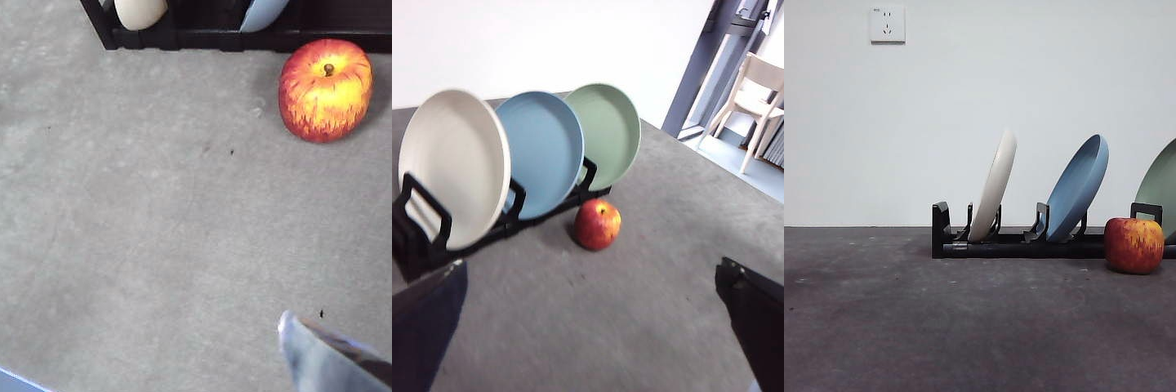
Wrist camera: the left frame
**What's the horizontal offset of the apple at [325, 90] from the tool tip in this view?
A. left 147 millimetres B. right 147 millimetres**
B

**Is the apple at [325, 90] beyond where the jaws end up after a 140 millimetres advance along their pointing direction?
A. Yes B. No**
A

